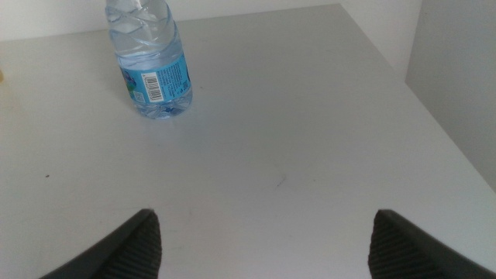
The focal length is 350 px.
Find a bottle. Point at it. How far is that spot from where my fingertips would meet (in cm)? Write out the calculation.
Where the fingertips would meet: pixel (264, 235), depth ≈ 11.9 cm
Bottle: pixel (143, 33), depth ≈ 32.7 cm
Ahead = object depth - fingertip depth = 32.7 - 11.9 = 20.8 cm
Right of the fingertips ≈ -9.9 cm
Down from the fingertips ≈ -13.2 cm
Total distance = √(ahead² + right² + down²) = √(20.8² + (-9.9)² + (-13.2)²) = 26.5 cm
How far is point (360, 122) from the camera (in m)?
0.351
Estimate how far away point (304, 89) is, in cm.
40.8
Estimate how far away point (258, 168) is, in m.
0.309
